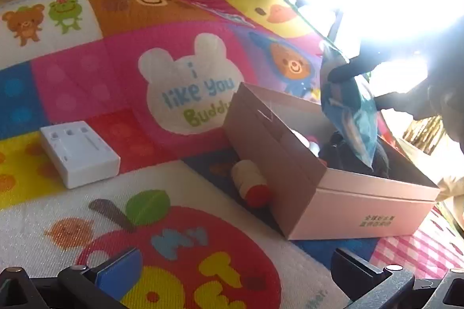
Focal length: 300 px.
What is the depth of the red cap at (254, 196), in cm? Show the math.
Physical size ≈ 2.3 cm
Edge pixels: (245, 196), (271, 196)
Size in pixels = 271 − 245 = 26 px
Distance from the camera = focal length × physical size / size in pixels = 300 × 2.3 / 26 = 26.5 cm
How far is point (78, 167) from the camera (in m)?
0.198
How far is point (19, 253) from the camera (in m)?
0.136
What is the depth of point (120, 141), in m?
0.281
